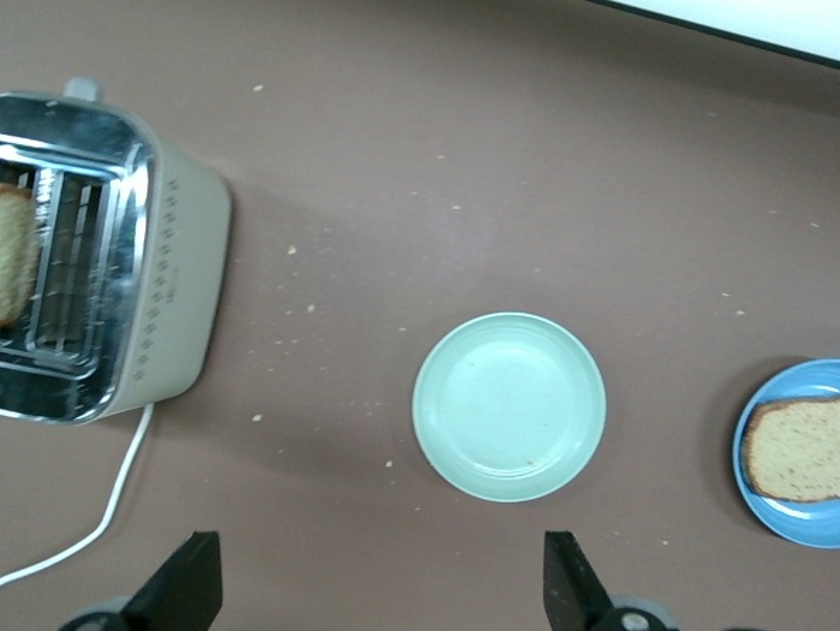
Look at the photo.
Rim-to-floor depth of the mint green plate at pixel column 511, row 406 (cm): 1.2
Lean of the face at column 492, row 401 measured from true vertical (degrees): 89
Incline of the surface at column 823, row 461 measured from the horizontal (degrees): 2
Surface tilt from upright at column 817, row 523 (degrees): 73
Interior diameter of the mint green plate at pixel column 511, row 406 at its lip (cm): 18.6
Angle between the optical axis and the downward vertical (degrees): 1
